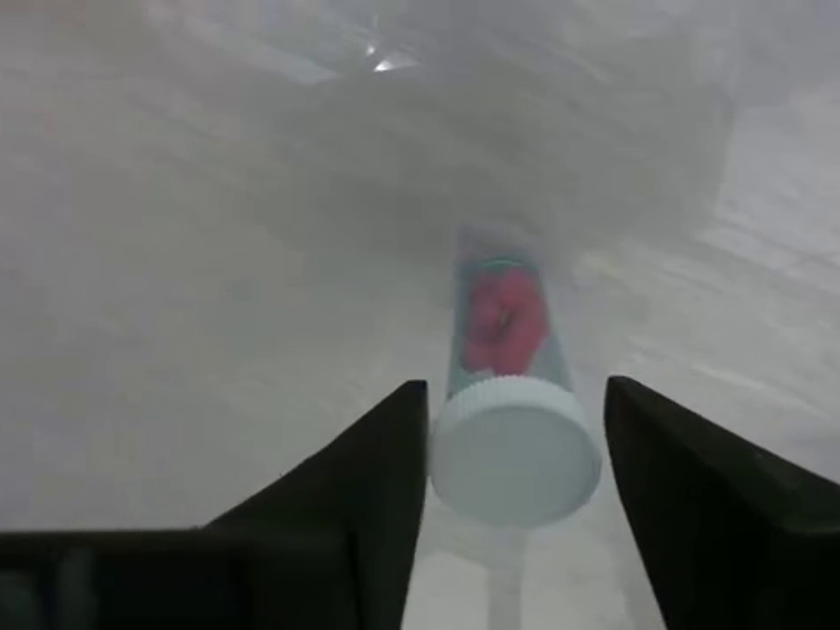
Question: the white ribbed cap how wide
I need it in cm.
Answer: 2.7

